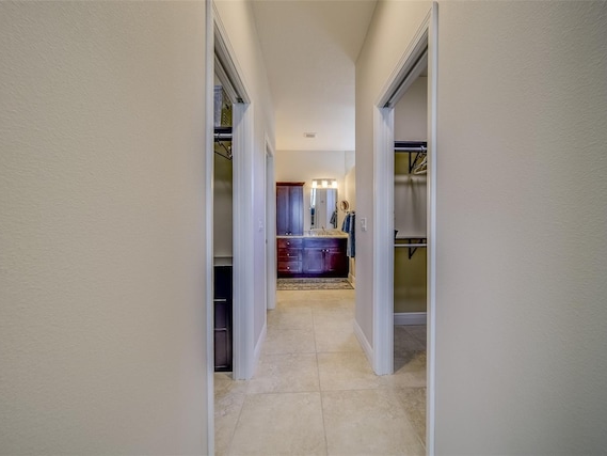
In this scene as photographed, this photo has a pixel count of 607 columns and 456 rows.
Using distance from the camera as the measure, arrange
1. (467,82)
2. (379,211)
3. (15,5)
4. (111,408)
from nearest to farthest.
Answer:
(15,5) < (111,408) < (467,82) < (379,211)

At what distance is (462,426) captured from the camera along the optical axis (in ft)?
3.25

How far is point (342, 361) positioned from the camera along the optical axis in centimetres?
226

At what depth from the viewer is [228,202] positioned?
2437 mm

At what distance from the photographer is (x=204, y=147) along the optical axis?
116 cm

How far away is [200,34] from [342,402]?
2099mm

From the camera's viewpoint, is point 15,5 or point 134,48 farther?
point 134,48

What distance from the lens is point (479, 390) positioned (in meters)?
0.89

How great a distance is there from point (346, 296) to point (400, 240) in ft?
4.95

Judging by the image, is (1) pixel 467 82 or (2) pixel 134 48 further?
(1) pixel 467 82

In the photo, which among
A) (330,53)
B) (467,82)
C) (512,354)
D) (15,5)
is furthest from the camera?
(330,53)

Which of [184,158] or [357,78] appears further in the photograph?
[357,78]

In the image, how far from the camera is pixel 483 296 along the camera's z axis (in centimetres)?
88

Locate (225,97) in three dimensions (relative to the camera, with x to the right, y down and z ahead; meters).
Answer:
(-0.69, -1.16, 2.47)

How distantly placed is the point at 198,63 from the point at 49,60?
719mm

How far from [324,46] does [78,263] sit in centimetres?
269

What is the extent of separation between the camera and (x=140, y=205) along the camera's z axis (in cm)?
72

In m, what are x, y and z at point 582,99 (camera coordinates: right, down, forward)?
(0.58, -0.27, 0.56)

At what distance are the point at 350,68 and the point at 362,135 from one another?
0.87 meters

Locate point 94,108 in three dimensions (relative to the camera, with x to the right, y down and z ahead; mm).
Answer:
(-421, -241, 565)

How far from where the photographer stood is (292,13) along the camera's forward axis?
2128 mm

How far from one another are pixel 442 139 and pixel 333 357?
1930 millimetres

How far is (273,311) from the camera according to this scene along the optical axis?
3.60 meters
